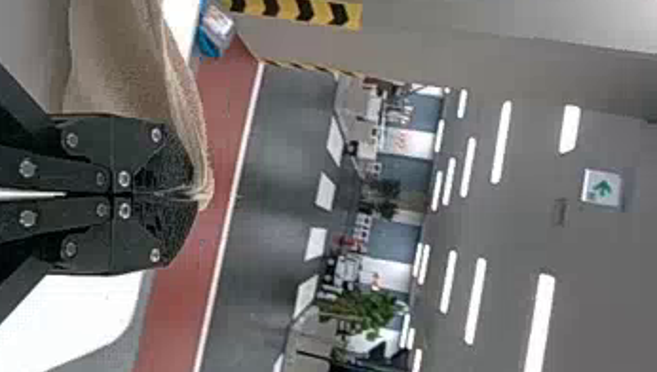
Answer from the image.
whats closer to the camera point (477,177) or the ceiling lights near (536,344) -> the ceiling lights near (536,344)
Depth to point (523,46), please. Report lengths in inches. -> 82.2 in
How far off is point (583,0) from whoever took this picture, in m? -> 1.980 m
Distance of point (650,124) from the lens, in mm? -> 2639 mm
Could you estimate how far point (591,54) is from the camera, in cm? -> 202.7 cm
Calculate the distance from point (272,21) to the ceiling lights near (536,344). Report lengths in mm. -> 3498 mm
